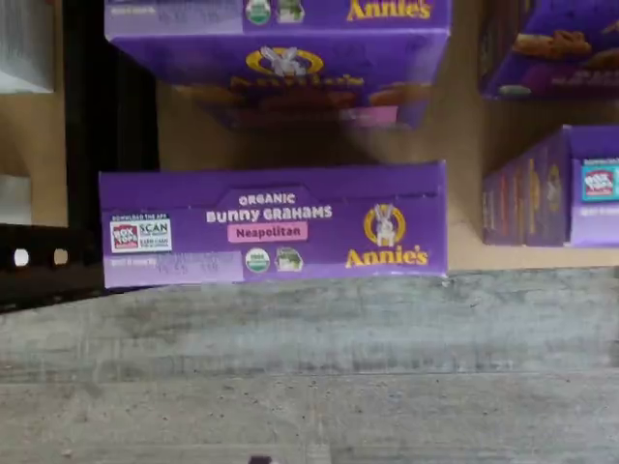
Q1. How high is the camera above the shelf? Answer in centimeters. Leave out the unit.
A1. 42.5

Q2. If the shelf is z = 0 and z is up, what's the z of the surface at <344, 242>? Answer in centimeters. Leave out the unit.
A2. 20.3

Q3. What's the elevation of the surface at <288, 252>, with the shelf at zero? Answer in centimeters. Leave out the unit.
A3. 20.3

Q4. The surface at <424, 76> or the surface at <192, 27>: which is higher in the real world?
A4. surface at <192, 27>

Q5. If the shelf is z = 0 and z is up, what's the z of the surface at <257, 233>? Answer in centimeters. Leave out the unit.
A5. 20.3

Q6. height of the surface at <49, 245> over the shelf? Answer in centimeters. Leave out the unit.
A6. 13.6

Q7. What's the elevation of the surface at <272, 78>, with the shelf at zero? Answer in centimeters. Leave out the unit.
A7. 14.7

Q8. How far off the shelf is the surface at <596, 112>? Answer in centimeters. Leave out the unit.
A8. 0.0

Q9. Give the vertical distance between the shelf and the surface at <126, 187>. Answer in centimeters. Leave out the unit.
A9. 20.3

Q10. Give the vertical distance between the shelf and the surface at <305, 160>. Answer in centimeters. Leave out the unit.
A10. 0.0

